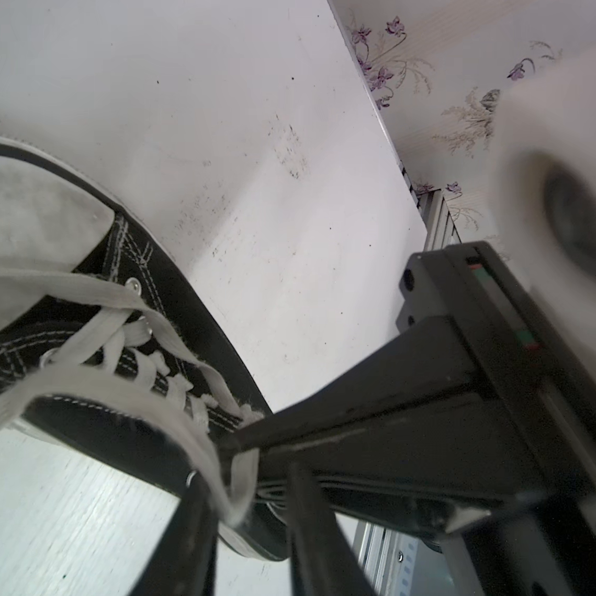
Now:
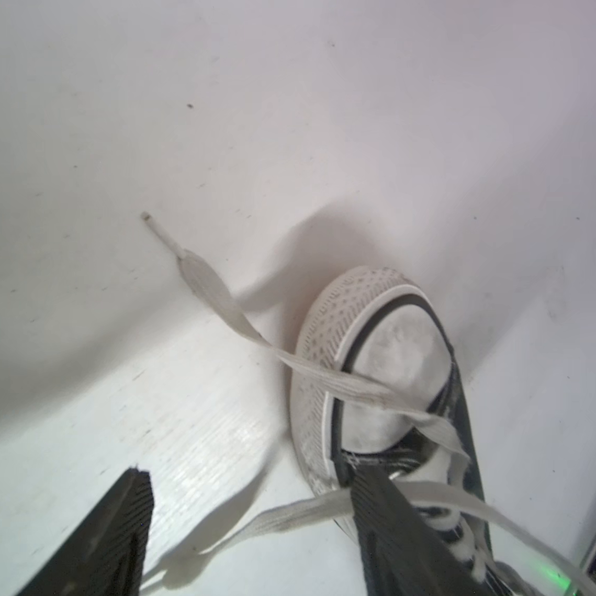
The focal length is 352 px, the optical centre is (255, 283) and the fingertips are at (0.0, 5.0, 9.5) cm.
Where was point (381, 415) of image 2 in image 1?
out of view
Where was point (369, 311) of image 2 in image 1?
out of view
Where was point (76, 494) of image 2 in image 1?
out of view
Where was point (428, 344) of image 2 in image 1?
[46, 199]
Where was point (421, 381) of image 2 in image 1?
[45, 243]
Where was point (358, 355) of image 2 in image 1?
out of view
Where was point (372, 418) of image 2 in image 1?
out of view
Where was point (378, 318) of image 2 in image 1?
out of view
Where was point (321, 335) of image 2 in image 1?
out of view
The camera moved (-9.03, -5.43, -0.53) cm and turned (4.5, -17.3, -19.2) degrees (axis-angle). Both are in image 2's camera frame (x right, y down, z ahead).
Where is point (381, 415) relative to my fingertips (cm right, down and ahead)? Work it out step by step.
In image 1: out of view, so can't triangulate
Depth ≈ 12.7 cm
Right of the camera ≈ 4.6 cm
Down from the camera ≈ 4.5 cm
From the fingertips = (right, down, depth) - fingertips = (4.6, 4.5, 12.7) - (0.0, 5.0, 9.5) = (4.6, -0.5, 3.2) cm
Between the fingers? no
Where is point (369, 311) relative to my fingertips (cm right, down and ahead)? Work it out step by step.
In image 1: out of view, so can't triangulate
Depth ≈ 12.5 cm
Right of the camera = (x - centre x) × depth / focal length = (369 - 255) × 12.5 / 352 = 4.0 cm
Down from the camera = (y - centre y) × depth / focal length = (311 - 283) × 12.5 / 352 = 1.0 cm
From the fingertips = (right, down, depth) - fingertips = (4.0, 1.0, 12.5) - (0.0, 5.0, 9.5) = (4.0, -4.0, 3.0) cm
Between the fingers? no
